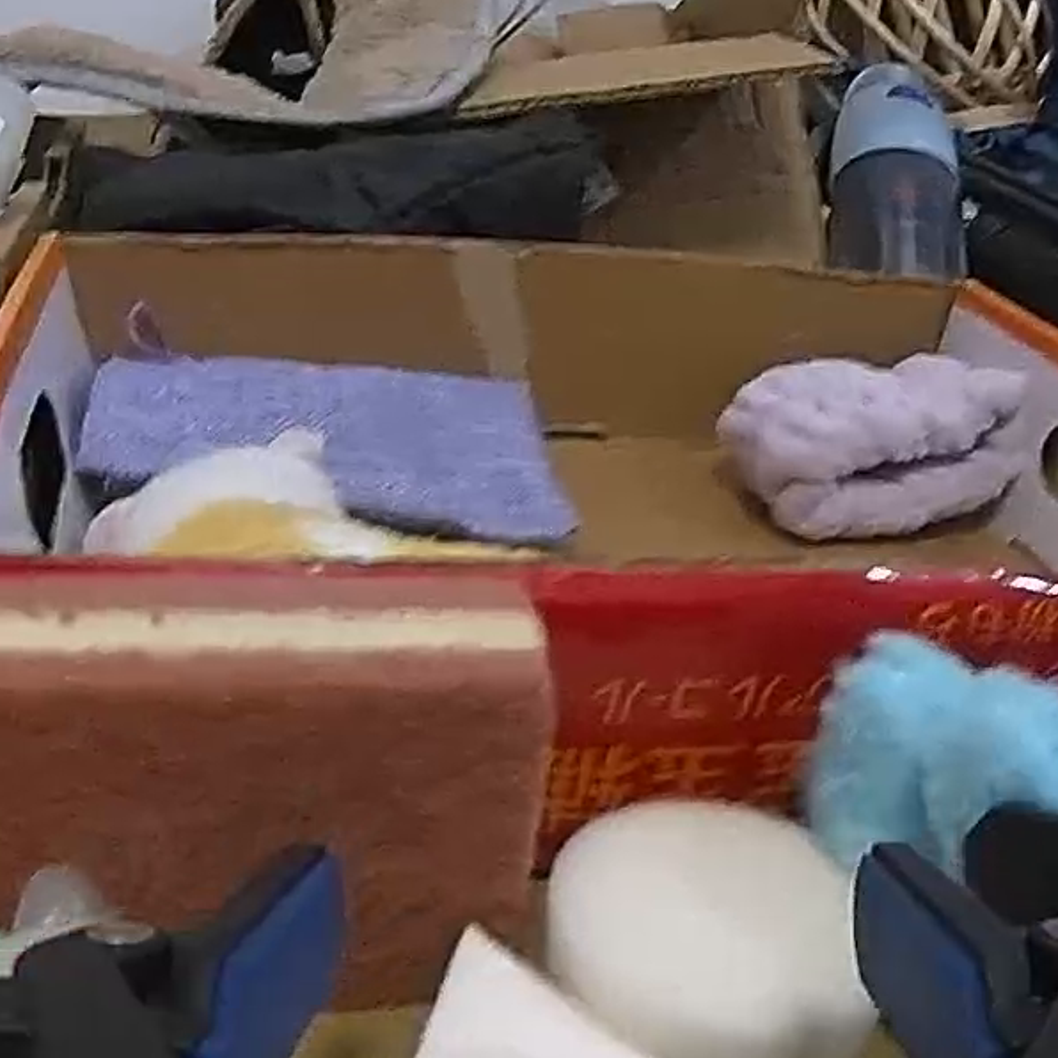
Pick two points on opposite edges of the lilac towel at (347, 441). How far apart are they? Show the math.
Real size ≈ 13.0 cm
Endpoints: (89, 407), (548, 468)
Apparent size = √((548 - 89)² + (468 - 407)²) = 463 px
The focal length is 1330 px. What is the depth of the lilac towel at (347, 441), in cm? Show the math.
Distance from the camera = focal length · real size / apparent size = 1330 · 13.0 / 463 = 37.3 cm
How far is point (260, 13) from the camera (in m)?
0.689
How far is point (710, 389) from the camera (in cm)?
46.1
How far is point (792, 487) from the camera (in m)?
0.398
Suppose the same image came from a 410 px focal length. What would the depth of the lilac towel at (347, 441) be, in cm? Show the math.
Distance from the camera = focal length · real size / apparent size = 410 · 13.0 / 463 = 11.5 cm
